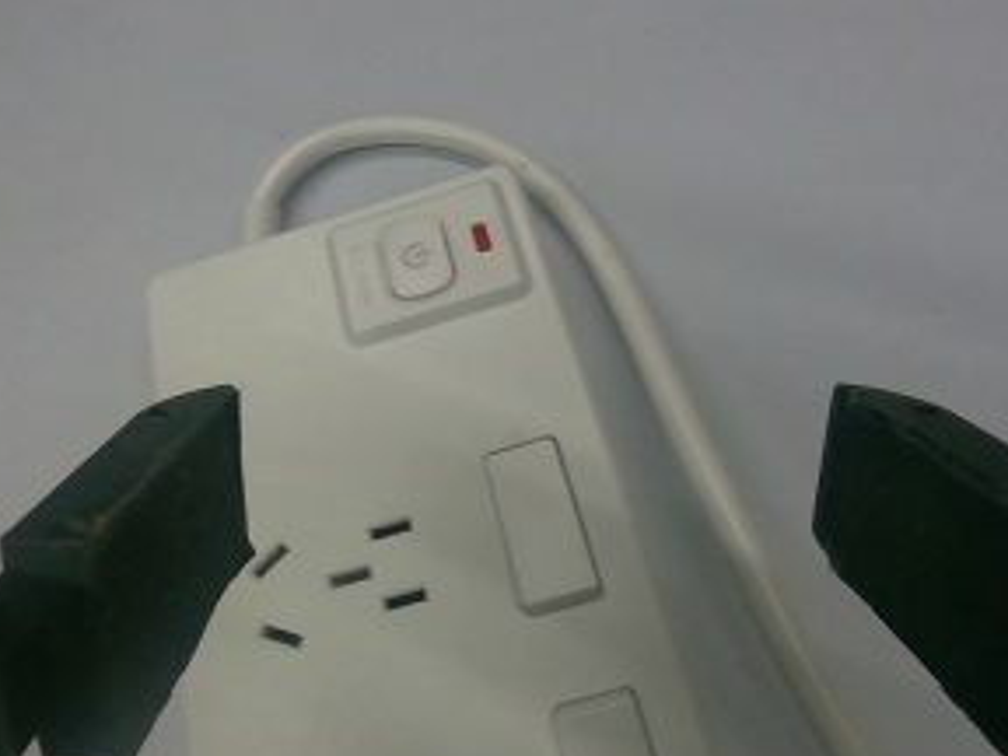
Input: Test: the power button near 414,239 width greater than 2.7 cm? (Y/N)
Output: N
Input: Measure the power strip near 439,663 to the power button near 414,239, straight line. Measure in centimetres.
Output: ~8.1 cm
